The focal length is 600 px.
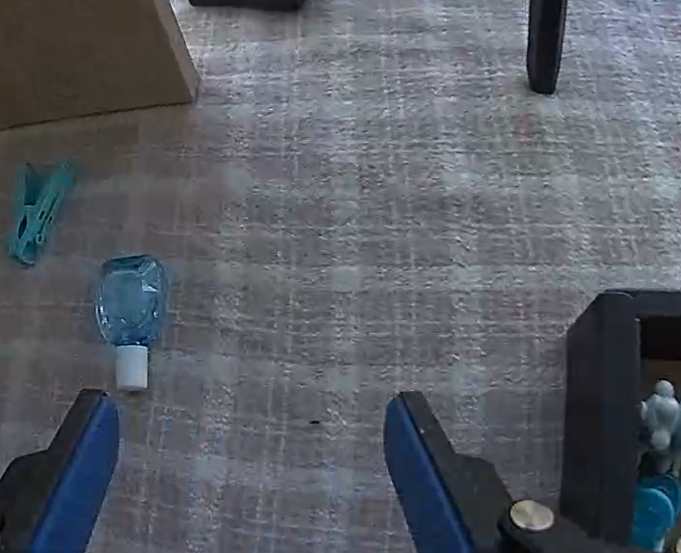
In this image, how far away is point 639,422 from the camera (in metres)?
0.174

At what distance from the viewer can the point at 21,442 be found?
222mm

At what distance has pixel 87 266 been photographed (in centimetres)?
24.8

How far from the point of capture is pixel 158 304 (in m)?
0.237

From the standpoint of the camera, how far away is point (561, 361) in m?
0.221

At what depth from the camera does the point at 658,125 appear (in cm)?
25.0

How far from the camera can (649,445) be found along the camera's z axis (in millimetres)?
179

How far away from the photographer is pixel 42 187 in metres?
0.263

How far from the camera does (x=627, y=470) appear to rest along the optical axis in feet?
0.549
